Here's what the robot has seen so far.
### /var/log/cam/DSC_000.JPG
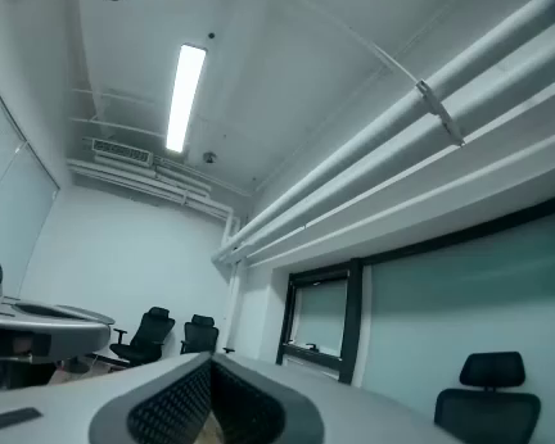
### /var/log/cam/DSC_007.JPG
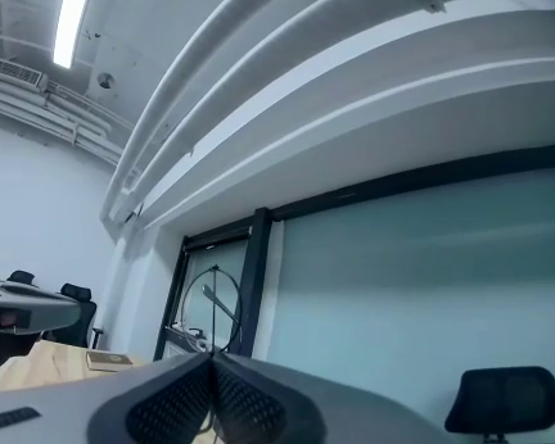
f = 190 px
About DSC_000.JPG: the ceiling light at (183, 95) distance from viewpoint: 4.8 ft
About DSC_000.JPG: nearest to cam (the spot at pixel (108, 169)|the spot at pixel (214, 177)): the spot at pixel (108, 169)
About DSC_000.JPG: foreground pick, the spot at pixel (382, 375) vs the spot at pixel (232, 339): the spot at pixel (382, 375)
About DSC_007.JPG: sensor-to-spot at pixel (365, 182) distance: 3.0 ft
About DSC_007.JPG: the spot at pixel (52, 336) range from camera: 2.6 ft
